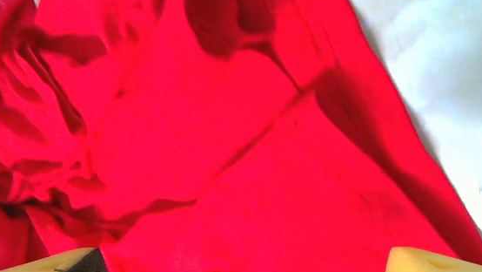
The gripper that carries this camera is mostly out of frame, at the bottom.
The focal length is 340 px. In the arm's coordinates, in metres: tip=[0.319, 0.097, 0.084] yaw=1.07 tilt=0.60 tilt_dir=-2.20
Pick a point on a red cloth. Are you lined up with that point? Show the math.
Red cloth: at (192, 114)
Where the gripper would land if it went straight down: (328, 175)
Gap right in the image ~ -0.078 m
Gap up in the image ~ 0.011 m
Image right, in the arm's axes = (cos(yaw), sin(yaw)) = (cos(1.07), sin(1.07)) = (0.480, 0.877)
Image up, in the arm's axes = (-sin(yaw), cos(yaw)) = (-0.877, 0.480)
Move = gap right * image right + gap up * image up = -0.078 * (0.480, 0.877) + 0.011 * (-0.877, 0.480) = (-0.047, -0.063) m
Goal = tip + move = (0.319, 0.097) + (-0.047, -0.063) = (0.272, 0.034) m
Distance to move = sqrt((-0.047)**2 + (-0.063)**2) = 0.079 m
Lined up (within 0.02 m)? 0.079 >= 0.02, so no
